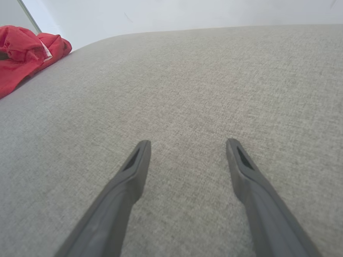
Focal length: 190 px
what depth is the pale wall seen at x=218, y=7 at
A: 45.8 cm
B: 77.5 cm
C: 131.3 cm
A
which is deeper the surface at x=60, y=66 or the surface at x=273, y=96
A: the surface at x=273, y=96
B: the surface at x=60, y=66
B
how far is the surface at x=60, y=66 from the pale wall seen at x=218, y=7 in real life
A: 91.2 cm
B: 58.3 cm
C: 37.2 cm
C
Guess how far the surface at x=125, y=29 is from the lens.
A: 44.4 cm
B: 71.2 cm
B
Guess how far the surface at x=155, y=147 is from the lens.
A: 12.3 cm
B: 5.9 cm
A
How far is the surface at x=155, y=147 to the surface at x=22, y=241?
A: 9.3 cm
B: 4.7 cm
A
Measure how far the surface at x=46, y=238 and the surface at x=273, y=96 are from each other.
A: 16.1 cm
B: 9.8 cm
A
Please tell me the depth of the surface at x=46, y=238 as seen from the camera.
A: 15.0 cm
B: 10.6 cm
B
